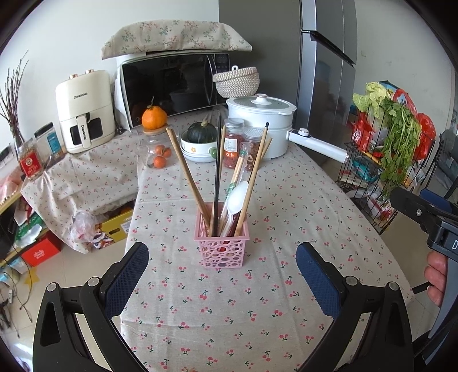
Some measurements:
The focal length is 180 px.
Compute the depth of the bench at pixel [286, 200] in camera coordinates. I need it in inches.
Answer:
17.1in or so.
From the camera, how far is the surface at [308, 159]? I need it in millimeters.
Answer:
Estimated at 590mm.
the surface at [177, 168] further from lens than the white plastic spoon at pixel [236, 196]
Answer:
yes
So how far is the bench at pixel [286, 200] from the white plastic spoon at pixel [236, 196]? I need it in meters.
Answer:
The distance is about 0.230m.
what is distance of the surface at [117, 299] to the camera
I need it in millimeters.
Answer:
64mm, roughly.
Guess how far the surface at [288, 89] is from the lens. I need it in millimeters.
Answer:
Around 651mm.
